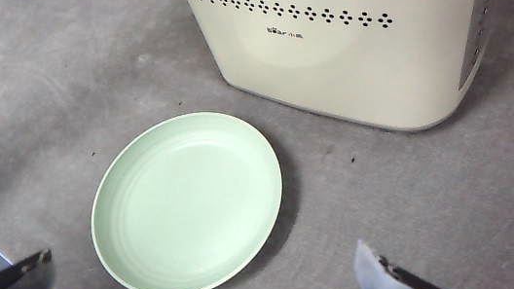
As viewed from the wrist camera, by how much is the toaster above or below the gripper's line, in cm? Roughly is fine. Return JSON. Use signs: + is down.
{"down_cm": -5}
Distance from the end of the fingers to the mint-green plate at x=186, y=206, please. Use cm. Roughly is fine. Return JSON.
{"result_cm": 31}
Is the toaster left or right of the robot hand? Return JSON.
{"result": "right"}
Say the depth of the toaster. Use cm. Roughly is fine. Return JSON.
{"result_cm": 31}
